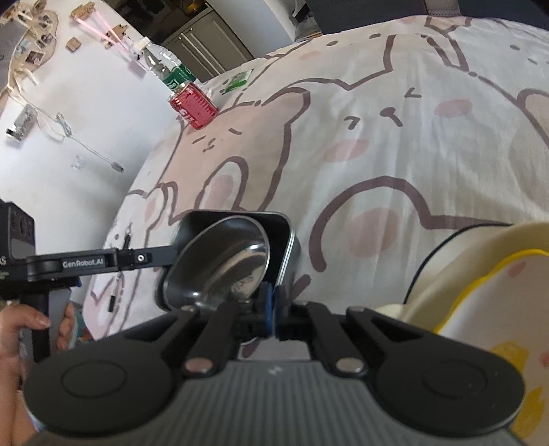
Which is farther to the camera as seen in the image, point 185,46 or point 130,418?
point 185,46

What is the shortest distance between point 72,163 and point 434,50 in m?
1.152

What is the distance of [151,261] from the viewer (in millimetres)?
219

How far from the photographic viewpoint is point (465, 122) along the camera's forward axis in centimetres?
20.6

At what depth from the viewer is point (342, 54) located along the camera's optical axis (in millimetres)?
372

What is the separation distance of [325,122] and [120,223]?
19.58 inches

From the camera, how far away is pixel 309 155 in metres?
0.301

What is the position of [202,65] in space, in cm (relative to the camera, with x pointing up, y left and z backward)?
(185.7, 77.7, -225.7)

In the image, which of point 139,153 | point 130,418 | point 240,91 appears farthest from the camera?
point 139,153

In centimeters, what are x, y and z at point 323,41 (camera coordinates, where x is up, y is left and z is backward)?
(42.1, -10.5, -43.0)

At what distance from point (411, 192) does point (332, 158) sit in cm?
10.3

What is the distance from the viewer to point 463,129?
0.205m

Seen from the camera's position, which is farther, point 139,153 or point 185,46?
point 185,46

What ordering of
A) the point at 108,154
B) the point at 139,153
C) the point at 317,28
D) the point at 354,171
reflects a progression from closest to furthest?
the point at 354,171 → the point at 108,154 → the point at 139,153 → the point at 317,28

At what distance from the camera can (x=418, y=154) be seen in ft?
0.741

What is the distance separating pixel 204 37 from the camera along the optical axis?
6.247 ft

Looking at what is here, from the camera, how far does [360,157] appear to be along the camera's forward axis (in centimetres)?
26.1

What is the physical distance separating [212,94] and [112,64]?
713 millimetres

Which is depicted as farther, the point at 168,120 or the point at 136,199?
the point at 168,120

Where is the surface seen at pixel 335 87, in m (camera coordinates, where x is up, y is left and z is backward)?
(0.225, -0.093, -0.336)

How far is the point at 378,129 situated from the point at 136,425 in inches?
12.53

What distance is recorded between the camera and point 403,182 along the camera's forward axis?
0.223 m

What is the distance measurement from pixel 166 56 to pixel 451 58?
1.769 feet
